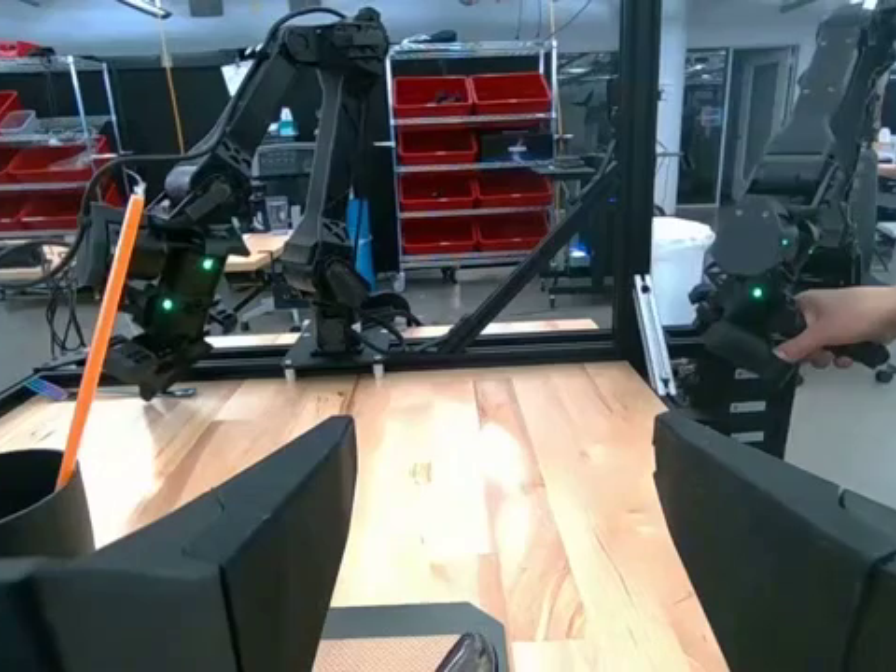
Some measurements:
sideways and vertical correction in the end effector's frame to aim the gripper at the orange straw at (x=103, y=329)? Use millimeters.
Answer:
To center the orange straw at (x=103, y=329) on the tool axis, the gripper moves 170 millimeters to the left and 32 millimeters down.
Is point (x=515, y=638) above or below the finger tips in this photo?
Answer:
In the photo, point (x=515, y=638) is below the finger tips.
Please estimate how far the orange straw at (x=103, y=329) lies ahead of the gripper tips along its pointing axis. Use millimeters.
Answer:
Approximately 161 millimeters.
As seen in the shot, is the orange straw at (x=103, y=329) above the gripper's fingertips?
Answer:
Yes.
